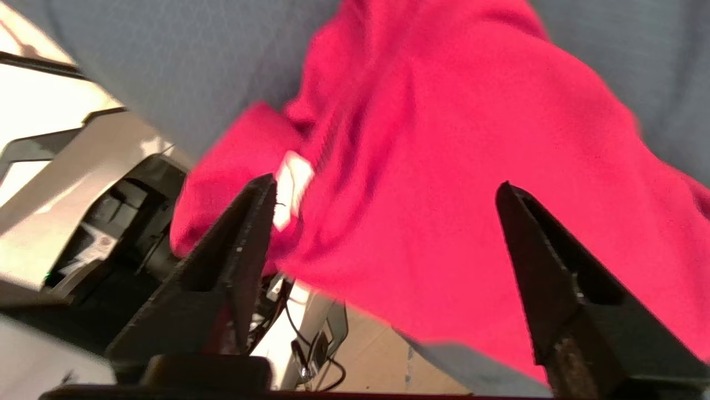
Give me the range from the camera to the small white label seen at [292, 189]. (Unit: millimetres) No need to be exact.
Its depth is about 154 mm.
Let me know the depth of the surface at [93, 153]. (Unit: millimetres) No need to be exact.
Estimated at 487 mm.
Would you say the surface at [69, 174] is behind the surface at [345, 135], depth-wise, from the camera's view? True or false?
true
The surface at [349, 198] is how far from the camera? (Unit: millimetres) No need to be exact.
The depth is 160 mm.
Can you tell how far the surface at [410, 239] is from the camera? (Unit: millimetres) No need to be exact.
Estimated at 178 mm.
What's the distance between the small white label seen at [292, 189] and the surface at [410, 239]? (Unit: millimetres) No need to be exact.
Around 64 mm, point to point.
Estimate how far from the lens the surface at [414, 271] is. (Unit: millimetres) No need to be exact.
Roughly 188 mm.
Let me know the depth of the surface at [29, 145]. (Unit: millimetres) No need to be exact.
Roughly 503 mm from the viewpoint.
